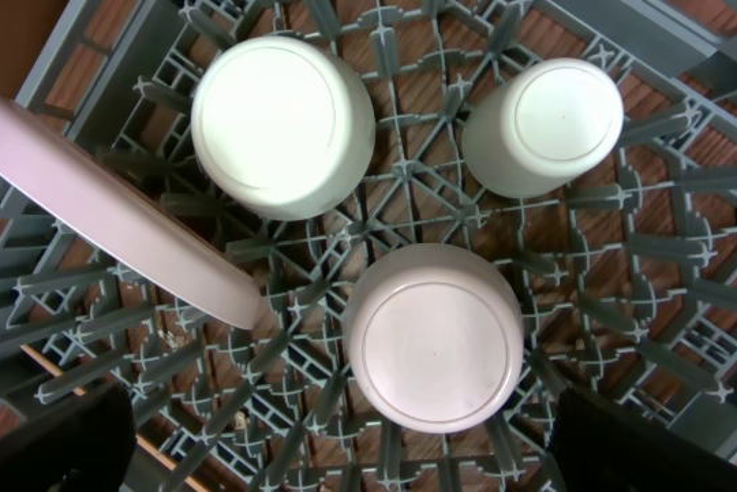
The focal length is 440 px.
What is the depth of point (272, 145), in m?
0.260
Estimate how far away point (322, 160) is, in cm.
25.7
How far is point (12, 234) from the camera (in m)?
0.336
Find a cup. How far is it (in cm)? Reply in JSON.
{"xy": [545, 125], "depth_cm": 21.4}
